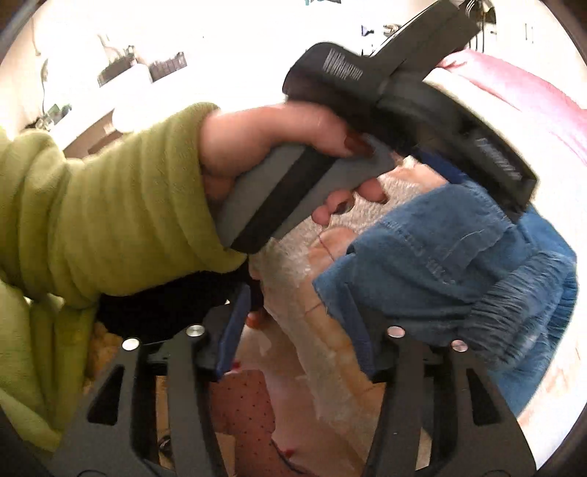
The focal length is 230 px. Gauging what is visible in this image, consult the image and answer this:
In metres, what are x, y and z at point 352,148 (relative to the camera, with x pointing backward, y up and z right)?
(-0.094, 0.038, 0.026)

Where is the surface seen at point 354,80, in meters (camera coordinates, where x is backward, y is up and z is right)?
(-0.079, 0.066, 0.026)

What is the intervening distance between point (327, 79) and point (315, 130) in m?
0.03

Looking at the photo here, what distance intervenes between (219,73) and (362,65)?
1399 mm

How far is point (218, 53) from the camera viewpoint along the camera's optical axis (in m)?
1.00

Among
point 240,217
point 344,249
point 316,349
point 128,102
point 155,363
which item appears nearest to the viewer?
point 155,363

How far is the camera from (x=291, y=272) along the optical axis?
203 millimetres

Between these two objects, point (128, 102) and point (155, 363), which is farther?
point (128, 102)

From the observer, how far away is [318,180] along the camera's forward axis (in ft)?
0.42

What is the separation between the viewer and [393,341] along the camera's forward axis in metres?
0.07

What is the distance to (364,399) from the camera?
0.399 ft

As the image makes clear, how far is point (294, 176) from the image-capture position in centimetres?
12.5

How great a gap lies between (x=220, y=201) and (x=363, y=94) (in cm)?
10.1

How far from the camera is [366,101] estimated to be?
0.269 feet

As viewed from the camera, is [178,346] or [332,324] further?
[332,324]

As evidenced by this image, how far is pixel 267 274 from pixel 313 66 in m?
0.18

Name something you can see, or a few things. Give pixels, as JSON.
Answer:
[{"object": "pants", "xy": [458, 264]}, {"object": "green sleeve", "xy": [110, 213]}]

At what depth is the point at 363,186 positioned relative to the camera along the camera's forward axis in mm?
132
